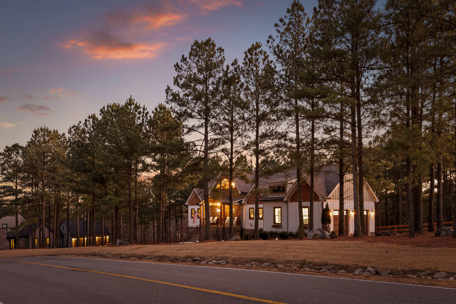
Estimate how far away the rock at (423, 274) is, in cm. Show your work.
Edges: (417, 274), (431, 273)
Actual size ≈ 40.1 cm
Size in pixels = √((431 − 417)² + (274 − 273)²) = 14 px
Focal length ≈ 330 px
Depth = focal length × actual size ÷ size in pixels = 330 × 40.1 ÷ 14 = 945.2 cm
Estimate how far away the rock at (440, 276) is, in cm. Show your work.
Edges: (433, 275), (445, 276)
Actual size ≈ 33.1 cm
Size in pixels = √((445 − 433)² + (276 − 275)²) = 12 px
Depth = focal length × actual size ÷ size in pixels = 330 × 33.1 ÷ 12 = 910.2 cm
